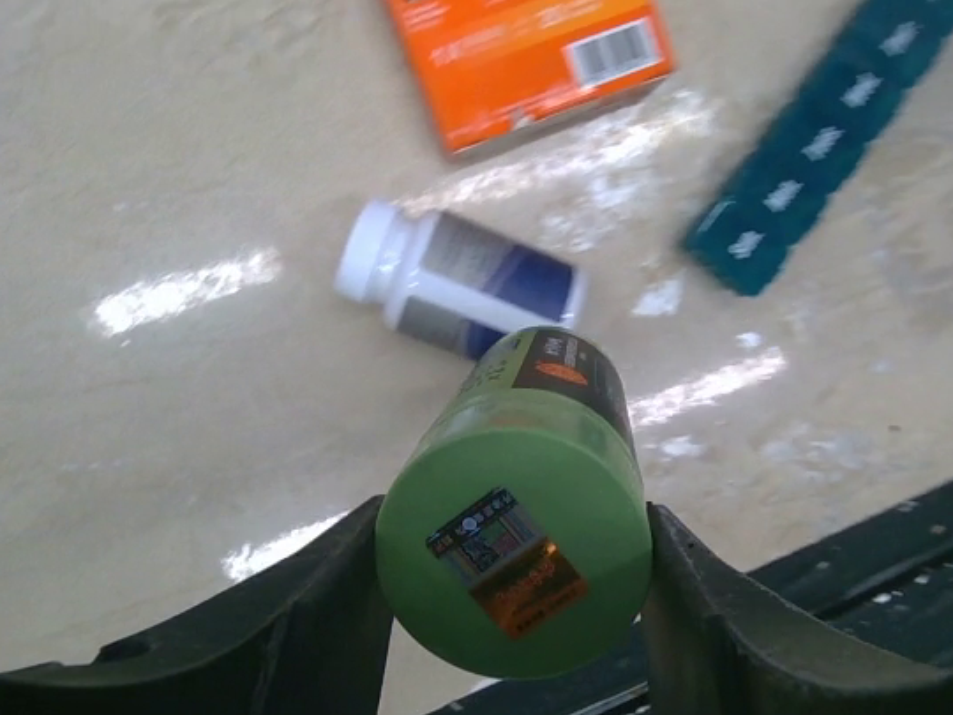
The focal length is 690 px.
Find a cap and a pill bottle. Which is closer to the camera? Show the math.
Cap: at (359, 265), depth ≈ 24.5 cm
Pill bottle: at (512, 521), depth ≈ 11.9 cm
Compare the depths: 11.9 < 24.5
Closer to the camera: pill bottle
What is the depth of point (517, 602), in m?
0.121
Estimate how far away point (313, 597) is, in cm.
9.0
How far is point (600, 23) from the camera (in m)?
0.268
